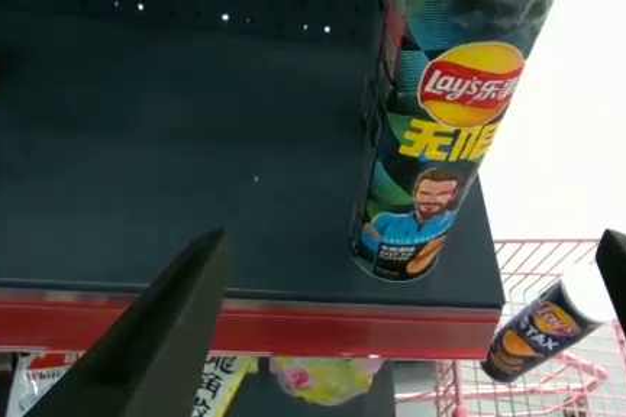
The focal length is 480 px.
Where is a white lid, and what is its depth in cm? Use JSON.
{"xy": [583, 281], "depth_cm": 50.6}
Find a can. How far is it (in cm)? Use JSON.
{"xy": [457, 42], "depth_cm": 17.5}
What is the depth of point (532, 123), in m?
2.01
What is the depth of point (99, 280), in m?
0.30
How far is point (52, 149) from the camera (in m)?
0.35
